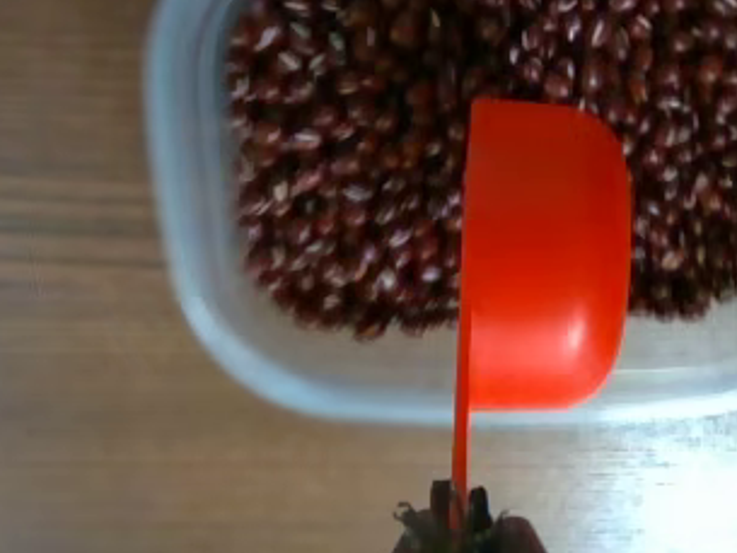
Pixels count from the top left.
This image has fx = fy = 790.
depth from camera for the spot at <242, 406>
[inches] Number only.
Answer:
11.0
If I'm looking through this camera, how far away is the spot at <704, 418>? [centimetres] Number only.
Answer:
26.5
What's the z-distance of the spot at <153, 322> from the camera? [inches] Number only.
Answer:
10.6
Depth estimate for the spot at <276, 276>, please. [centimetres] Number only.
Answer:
19.6
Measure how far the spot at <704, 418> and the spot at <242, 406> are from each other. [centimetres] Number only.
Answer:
16.2
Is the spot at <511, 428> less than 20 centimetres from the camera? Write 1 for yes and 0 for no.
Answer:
0
